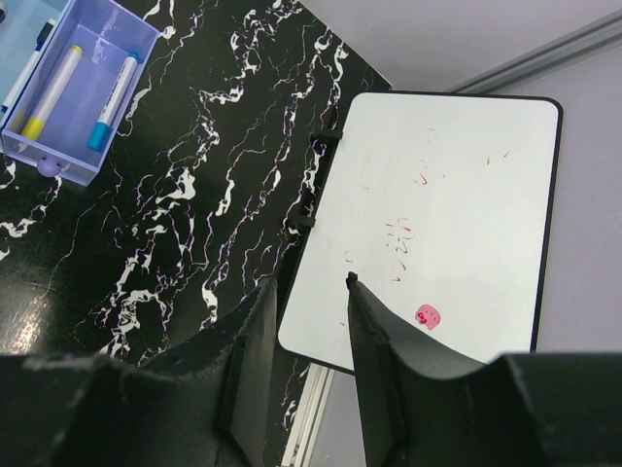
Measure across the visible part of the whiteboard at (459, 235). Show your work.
Actual size ≈ 28.6 cm
Endpoints: (316, 217), (543, 247)
Apparent size = √((543 - 316)² + (247 - 217)²) = 229 px
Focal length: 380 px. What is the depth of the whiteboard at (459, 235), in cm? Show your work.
Depth = focal length · actual size / apparent size = 380 · 28.6 / 229 = 47.5 cm
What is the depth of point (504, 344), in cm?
41.7
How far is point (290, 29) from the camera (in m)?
0.579
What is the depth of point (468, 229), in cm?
47.7
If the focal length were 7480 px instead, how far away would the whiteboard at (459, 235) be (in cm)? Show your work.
Depth = focal length · actual size / apparent size = 7480 · 28.6 / 229 = 934.2 cm
